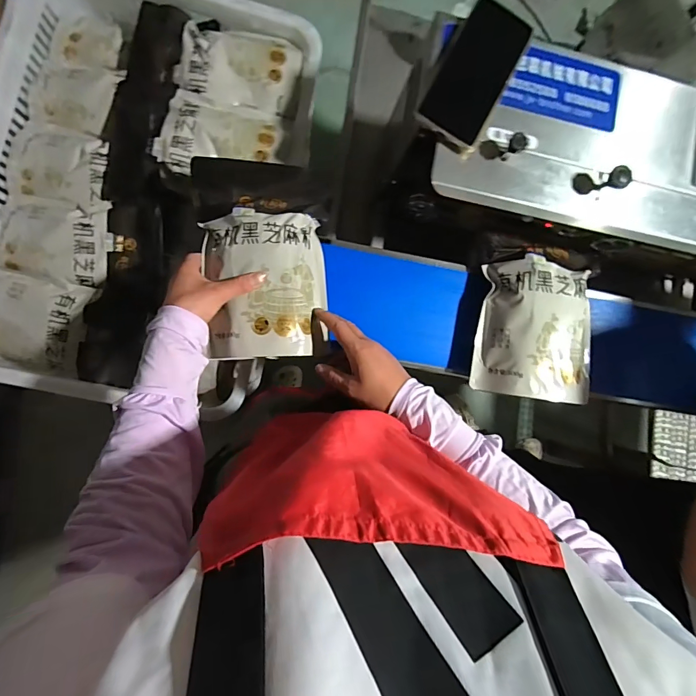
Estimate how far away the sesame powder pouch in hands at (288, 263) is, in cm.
48.8
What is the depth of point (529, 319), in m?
0.496
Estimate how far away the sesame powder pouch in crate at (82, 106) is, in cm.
59.6
